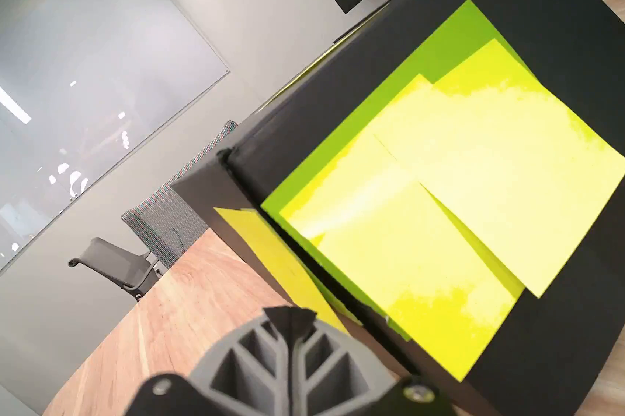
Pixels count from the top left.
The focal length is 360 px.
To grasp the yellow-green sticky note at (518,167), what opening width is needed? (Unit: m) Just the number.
0.074
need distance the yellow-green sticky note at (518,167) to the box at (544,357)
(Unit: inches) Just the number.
2.6
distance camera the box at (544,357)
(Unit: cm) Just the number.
11.2
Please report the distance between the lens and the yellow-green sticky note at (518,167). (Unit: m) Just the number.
0.119
